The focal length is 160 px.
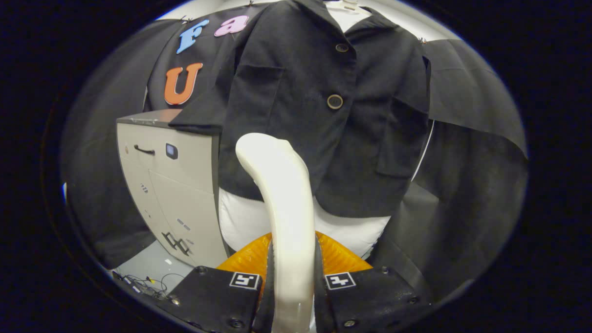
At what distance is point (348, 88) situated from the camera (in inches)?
8.03

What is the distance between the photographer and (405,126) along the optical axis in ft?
0.71

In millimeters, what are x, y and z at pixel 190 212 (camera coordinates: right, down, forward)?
(-303, 151, 359)

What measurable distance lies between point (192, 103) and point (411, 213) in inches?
39.87

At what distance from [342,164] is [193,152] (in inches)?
11.00

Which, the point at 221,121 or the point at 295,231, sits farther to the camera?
the point at 221,121

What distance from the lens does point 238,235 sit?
0.867 ft

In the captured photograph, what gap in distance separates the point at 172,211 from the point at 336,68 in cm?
62.2

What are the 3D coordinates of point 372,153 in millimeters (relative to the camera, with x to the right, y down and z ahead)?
(124, -25, 232)

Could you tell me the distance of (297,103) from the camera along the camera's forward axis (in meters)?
0.21

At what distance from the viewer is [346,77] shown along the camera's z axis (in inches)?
7.87

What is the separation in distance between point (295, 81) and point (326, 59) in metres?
0.07

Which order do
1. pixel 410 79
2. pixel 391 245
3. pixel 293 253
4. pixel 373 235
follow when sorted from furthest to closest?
pixel 391 245, pixel 373 235, pixel 410 79, pixel 293 253

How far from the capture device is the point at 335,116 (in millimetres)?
215

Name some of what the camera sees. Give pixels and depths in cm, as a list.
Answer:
- white mannequin torso [253,221]: 25.7 cm
- grey cabinet [170,187]: 32.6 cm
- garment steamer [280,202]: 10.9 cm
- dark corduroy jacket [322,109]: 21.2 cm

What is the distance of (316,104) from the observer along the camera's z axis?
211 mm

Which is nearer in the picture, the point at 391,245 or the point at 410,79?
the point at 410,79

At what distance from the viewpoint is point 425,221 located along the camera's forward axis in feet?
1.75
